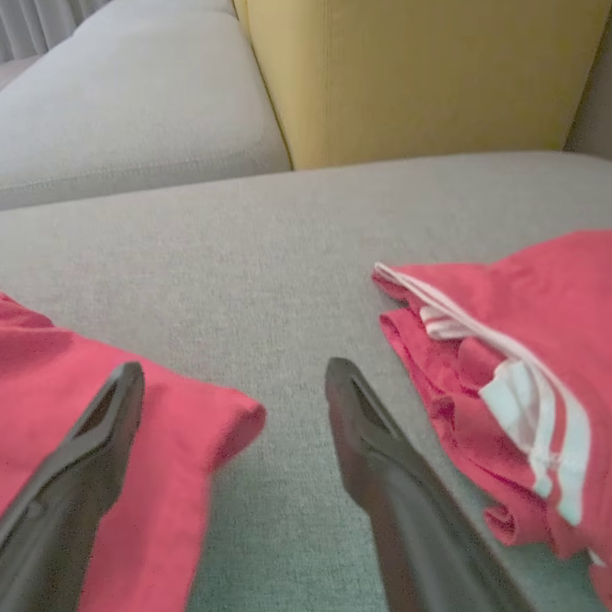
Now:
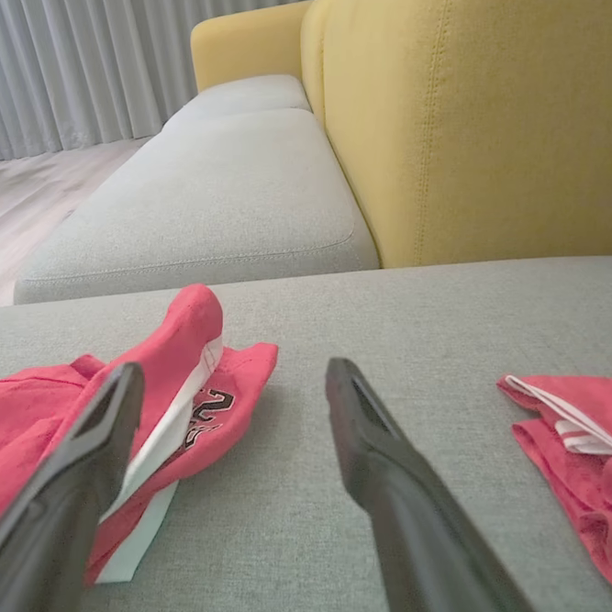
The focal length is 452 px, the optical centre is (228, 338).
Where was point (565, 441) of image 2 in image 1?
[427, 328]
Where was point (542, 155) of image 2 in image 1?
[447, 42]
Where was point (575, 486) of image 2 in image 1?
[433, 373]
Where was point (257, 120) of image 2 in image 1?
[173, 23]
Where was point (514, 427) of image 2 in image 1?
[381, 318]
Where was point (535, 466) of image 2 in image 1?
[397, 356]
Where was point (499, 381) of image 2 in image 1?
[373, 273]
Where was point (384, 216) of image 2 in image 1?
[294, 120]
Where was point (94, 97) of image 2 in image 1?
[0, 5]
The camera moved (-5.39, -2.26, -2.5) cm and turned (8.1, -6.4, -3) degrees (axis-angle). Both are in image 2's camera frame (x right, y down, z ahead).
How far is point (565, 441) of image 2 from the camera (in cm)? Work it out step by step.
Match in image 1: (427, 328)
Lens distortion: too large to triangulate
Depth ≈ 22.6 cm
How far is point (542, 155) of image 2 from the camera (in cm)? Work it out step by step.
Match in image 1: (447, 42)
Lens distortion: too large to triangulate
Depth ≈ 46.4 cm
